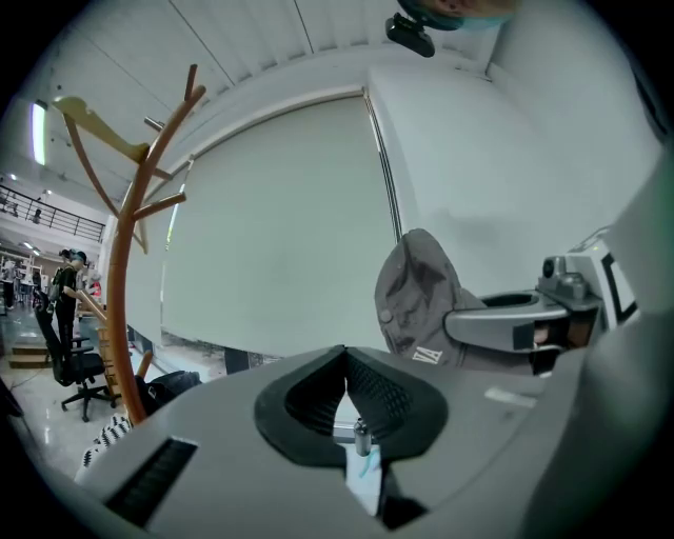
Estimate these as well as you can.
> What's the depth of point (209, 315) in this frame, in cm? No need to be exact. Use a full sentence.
From where the picture was taken, point (209, 315) is about 76 cm away.
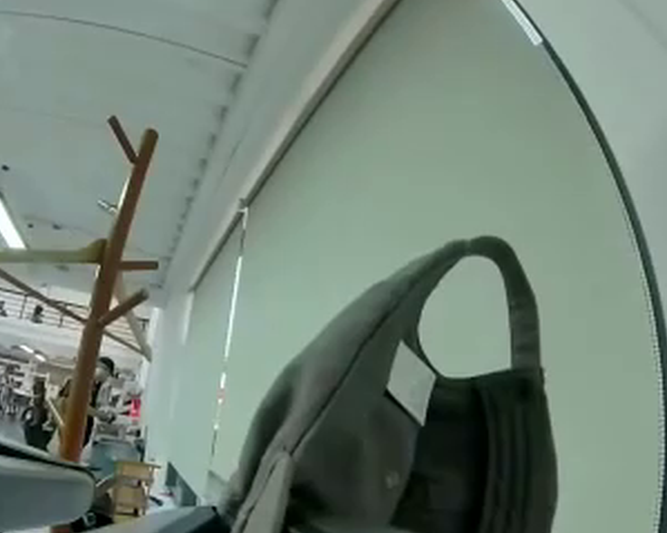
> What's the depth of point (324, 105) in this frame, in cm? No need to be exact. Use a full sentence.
From where the picture was taken, point (324, 105) is about 151 cm away.
